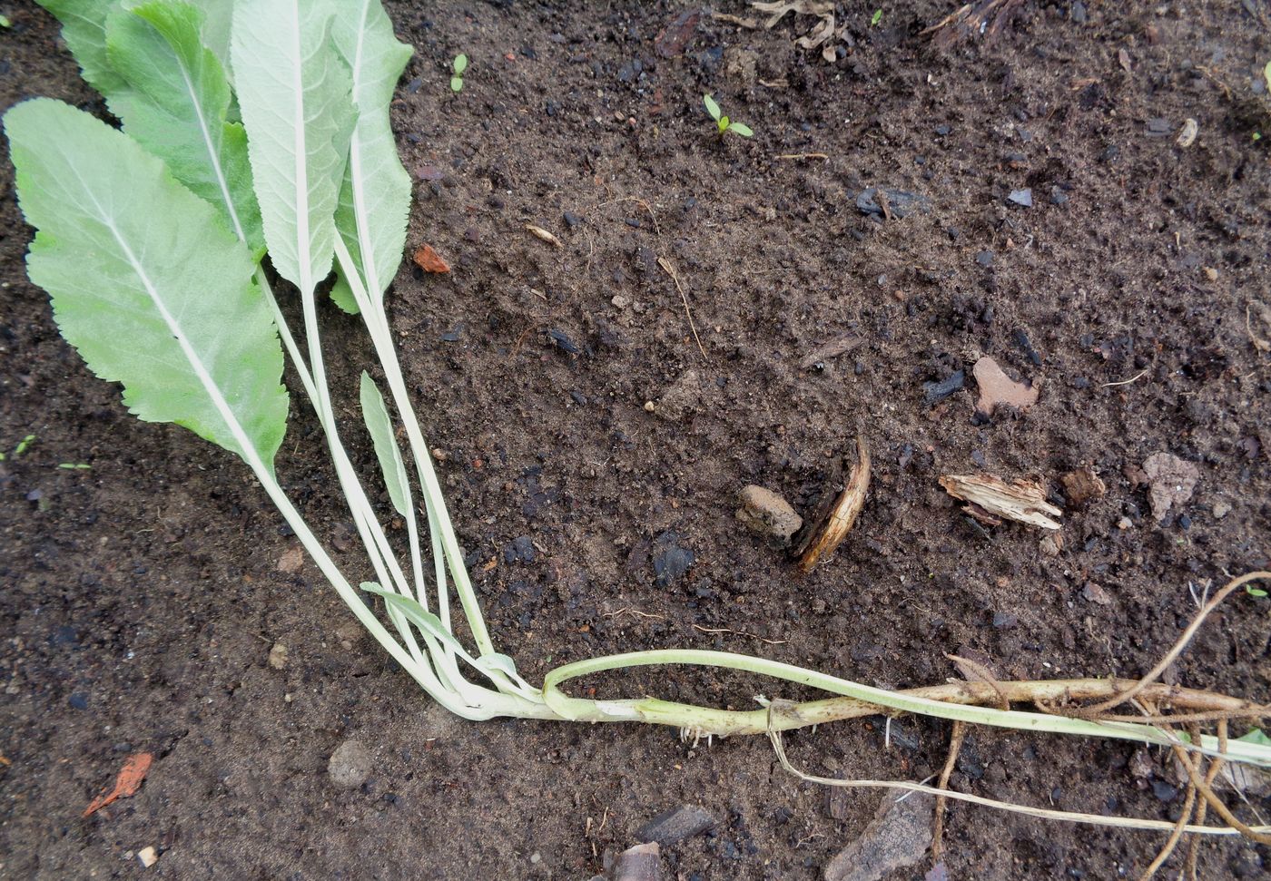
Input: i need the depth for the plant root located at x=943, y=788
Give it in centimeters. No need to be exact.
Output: 28 cm.
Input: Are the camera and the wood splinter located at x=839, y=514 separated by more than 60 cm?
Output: No.
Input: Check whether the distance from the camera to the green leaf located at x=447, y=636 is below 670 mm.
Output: Yes.
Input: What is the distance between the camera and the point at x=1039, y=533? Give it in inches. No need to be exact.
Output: 12 in.
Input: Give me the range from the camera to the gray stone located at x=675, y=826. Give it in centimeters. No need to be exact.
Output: 29 cm.
